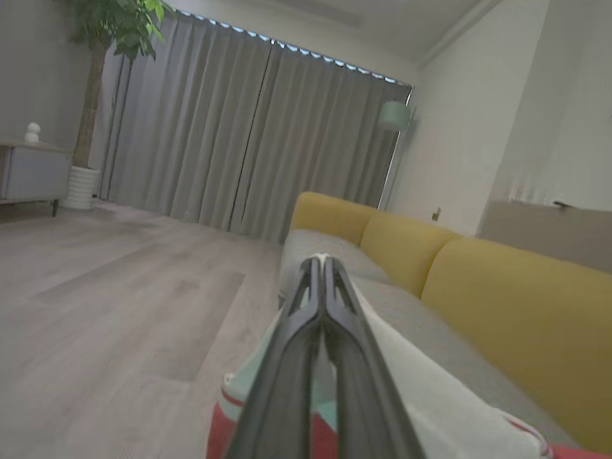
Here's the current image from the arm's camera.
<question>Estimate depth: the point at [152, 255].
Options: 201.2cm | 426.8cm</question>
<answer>201.2cm</answer>
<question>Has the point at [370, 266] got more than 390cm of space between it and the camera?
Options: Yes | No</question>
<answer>No</answer>
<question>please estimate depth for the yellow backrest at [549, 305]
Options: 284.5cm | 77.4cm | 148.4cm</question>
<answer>77.4cm</answer>
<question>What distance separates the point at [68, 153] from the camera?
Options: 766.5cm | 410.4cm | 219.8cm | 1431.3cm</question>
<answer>219.8cm</answer>
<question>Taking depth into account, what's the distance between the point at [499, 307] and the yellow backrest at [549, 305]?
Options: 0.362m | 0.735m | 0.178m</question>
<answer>0.178m</answer>
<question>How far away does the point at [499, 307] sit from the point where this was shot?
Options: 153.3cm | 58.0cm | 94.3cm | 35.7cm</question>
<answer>94.3cm</answer>
